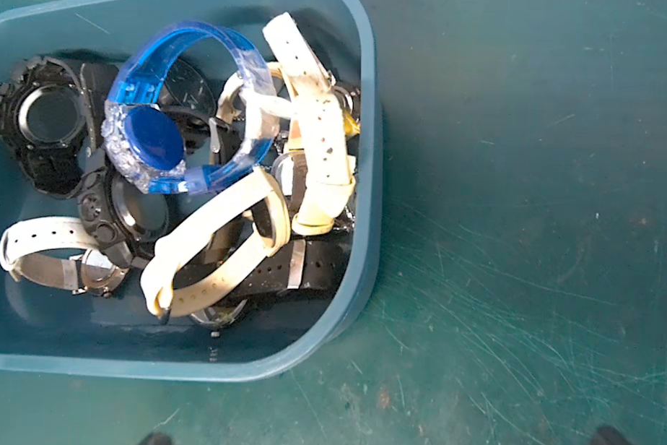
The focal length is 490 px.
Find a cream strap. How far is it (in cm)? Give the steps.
Location: (173, 300)
Endpoints: (146, 303), (282, 196)
Size in the image = √((282 − 146)² + (303 − 196)²) = 173 px
Actual size ≈ 7.4 cm
Depth = focal length × actual size / size in the image = 490 × 7.4 / 173 = 21.0 cm
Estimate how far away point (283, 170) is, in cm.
21.6
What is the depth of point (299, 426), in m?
0.225
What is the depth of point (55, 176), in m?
0.275
